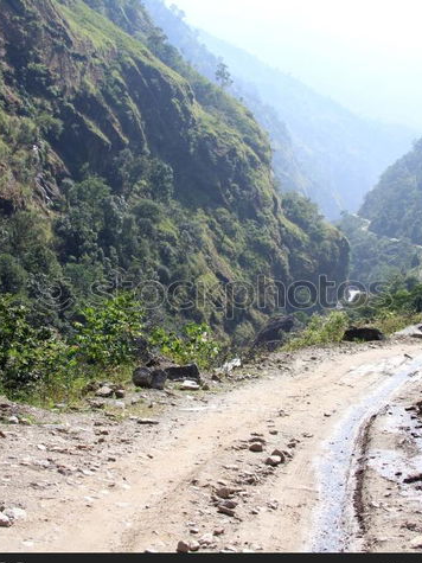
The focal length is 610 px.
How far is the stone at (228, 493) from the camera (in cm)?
541.6
